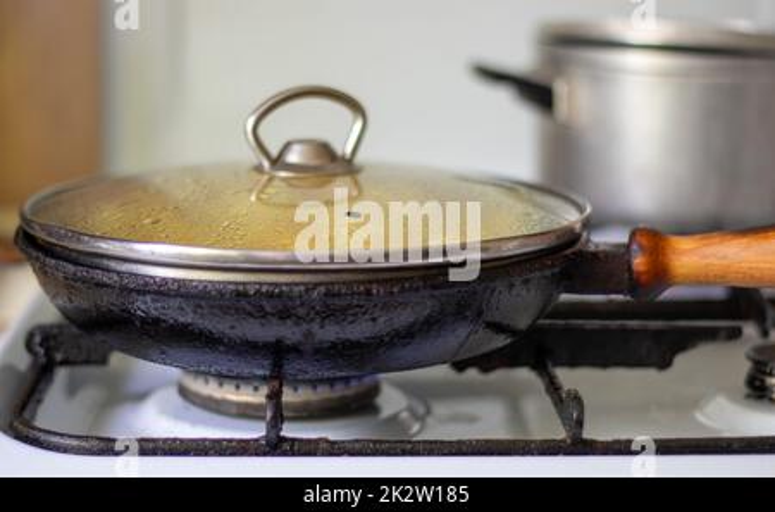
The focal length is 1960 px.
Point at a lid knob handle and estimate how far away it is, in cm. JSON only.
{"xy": [307, 149], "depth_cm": 95.4}
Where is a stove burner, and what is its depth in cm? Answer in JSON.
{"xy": [291, 395], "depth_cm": 93.6}
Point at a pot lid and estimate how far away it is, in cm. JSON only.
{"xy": [302, 211], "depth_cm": 88.7}
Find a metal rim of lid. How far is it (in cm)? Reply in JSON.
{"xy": [264, 257], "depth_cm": 82.3}
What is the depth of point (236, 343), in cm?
85.4
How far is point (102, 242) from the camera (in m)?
0.849
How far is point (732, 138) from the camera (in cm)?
114.8
